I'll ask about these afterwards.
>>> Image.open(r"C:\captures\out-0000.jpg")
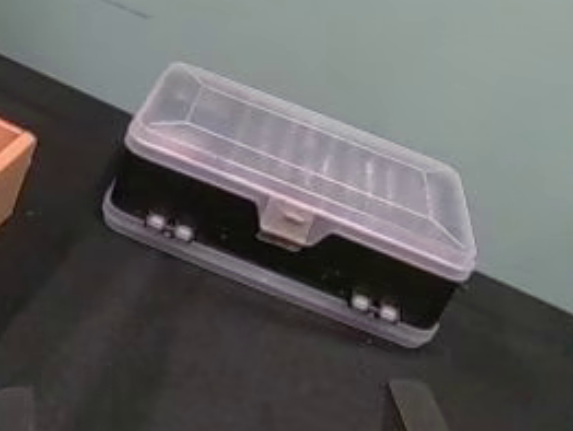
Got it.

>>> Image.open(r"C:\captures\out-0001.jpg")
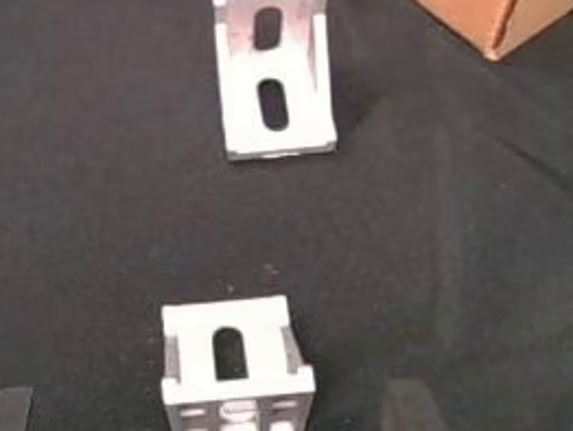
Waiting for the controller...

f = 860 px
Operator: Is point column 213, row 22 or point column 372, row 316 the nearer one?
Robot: The closer one is point column 372, row 316.
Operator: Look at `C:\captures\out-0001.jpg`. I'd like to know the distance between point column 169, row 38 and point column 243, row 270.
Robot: Close to 9.5 cm.
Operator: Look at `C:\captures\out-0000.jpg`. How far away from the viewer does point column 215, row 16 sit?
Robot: I'd estimate 71.4 cm.
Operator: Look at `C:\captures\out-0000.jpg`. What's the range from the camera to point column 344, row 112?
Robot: 73.3 cm or so.
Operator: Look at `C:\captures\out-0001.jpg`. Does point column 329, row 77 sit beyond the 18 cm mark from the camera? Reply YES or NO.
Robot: YES
